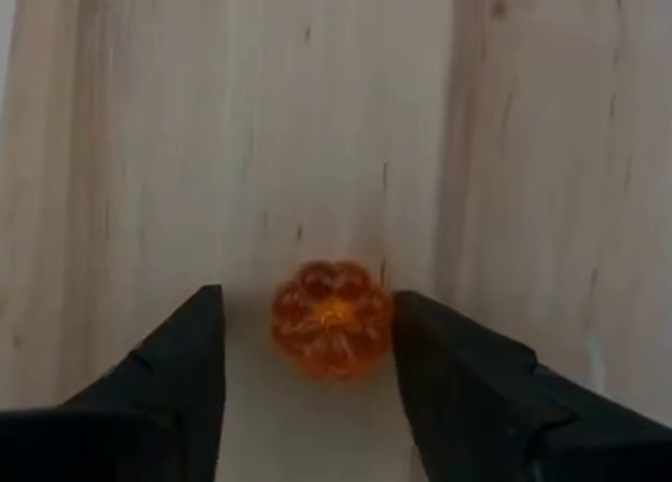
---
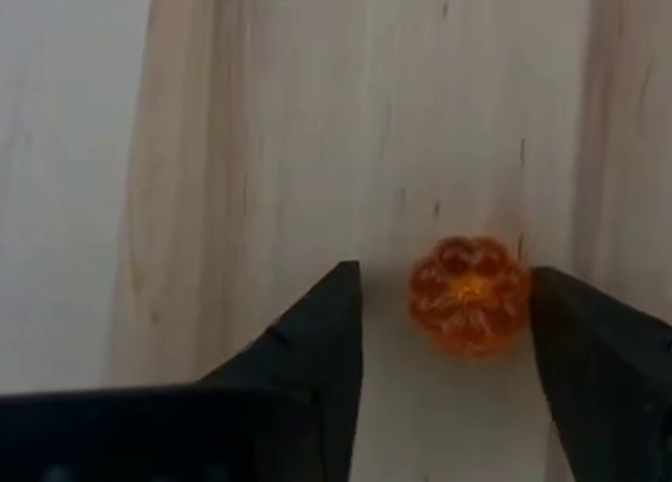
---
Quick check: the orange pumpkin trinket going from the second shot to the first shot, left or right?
left
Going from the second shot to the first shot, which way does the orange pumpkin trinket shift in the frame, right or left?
left
